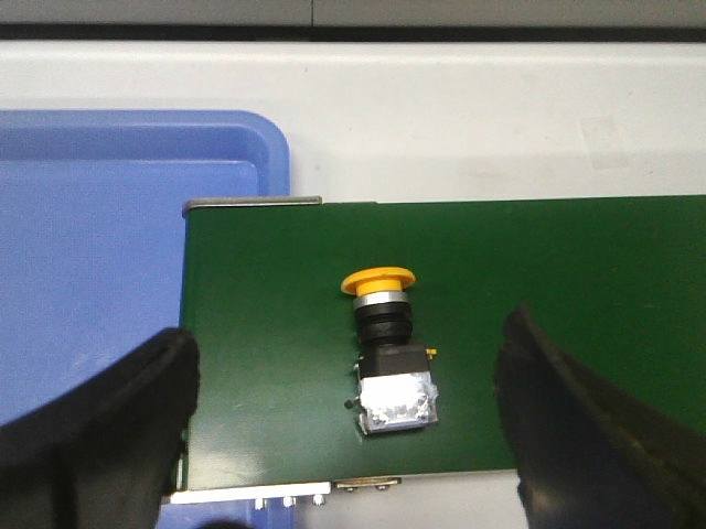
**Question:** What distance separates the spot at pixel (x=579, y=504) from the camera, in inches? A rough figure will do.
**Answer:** 3 in.

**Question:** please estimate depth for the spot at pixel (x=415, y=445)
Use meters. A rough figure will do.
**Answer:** 0.26 m.

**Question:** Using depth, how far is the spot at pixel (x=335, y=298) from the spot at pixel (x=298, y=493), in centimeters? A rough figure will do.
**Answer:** 10 cm.

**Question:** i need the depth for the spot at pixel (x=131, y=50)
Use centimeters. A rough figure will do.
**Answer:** 43 cm.

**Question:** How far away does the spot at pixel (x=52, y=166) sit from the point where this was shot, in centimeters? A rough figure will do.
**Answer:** 38 cm.

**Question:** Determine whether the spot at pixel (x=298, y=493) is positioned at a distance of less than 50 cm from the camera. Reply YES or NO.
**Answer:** YES.

